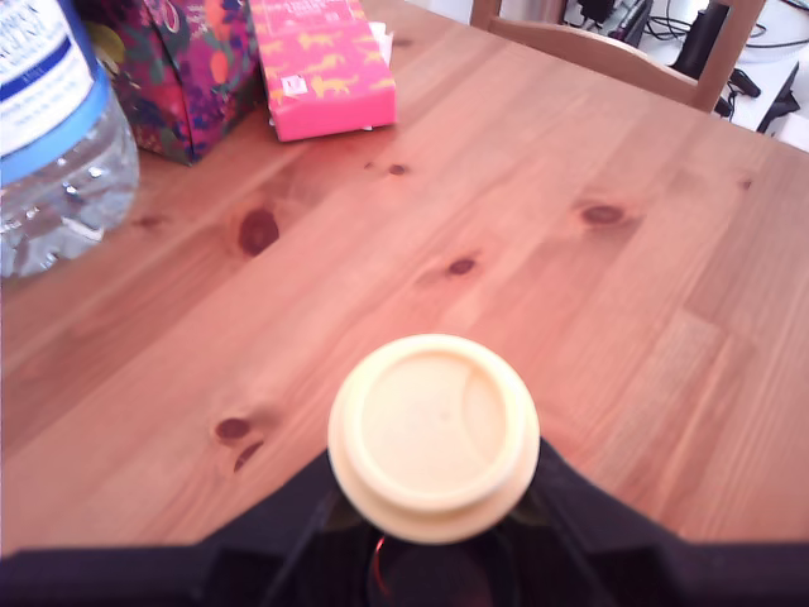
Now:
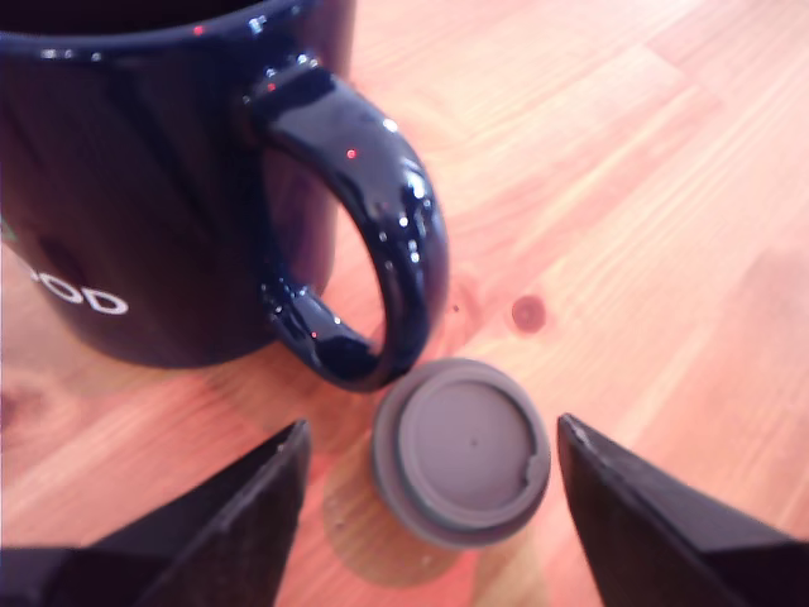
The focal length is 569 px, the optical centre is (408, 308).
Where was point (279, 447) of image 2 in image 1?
on the gripper
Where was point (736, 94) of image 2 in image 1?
[762, 335]
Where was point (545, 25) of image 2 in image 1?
[607, 313]
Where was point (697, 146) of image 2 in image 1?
[746, 396]
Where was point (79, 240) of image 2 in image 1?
out of view
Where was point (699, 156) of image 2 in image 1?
[751, 405]
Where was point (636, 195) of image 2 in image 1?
[716, 456]
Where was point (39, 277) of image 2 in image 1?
out of view
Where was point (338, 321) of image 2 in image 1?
out of view
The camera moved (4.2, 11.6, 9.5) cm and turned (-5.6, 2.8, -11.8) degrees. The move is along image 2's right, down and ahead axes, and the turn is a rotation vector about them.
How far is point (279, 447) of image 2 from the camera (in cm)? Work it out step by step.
Match in image 1: it moves with the camera, so can't triangulate
Estimated depth ≈ 11.2 cm
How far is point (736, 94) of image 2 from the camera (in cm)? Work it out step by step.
Match in image 1: (762, 335)
Lens distortion: small
With the camera's turn undone = (762, 335) rotated by (5.6, -2.8, 11.8) degrees = (716, 346)
Shift in y = 346 − 94 = 252 px
Pixels from centre = 346 − 308 = 38 px
Depth = (focal length × move down − pixels from centre × move ahead) / shift = (569 × 11.6 − 38 × 9.5) / 252 = (6600.4 − 361) / 252 = 6239.4 / 252 = 24.8 cm
